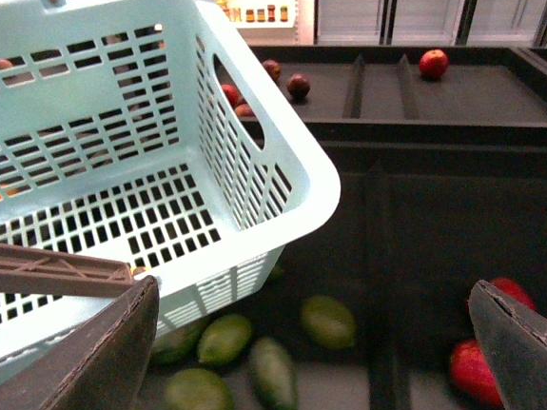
depth of the spot at pixel (48, 390) ... 6 centimeters
camera range to the basket at pixel (263, 165) ... 30 centimeters
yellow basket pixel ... not found
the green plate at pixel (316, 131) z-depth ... green plate not visible
distance camera to the spot at pixel (95, 31) ... 34 centimeters
